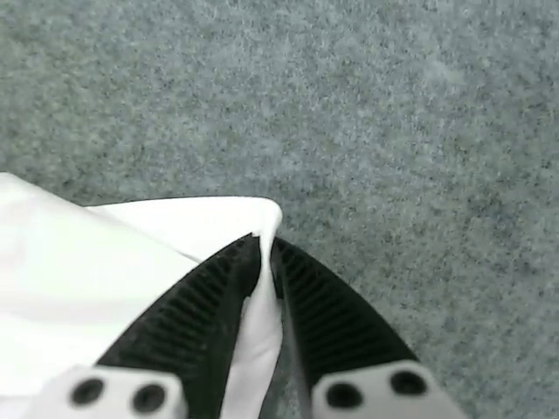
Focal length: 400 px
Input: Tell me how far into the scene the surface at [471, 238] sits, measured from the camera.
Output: 6.4 inches.
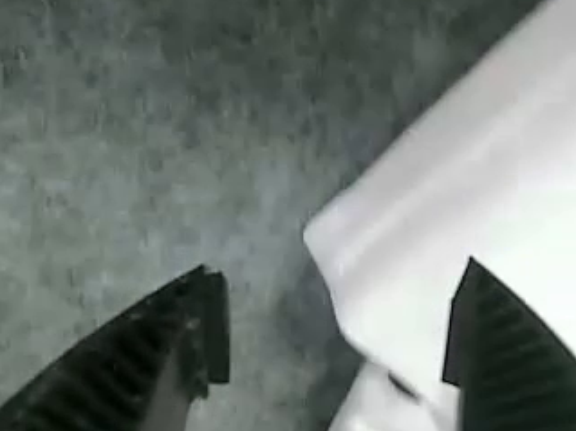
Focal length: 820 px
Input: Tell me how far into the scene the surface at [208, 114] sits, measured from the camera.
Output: 7.1 inches.
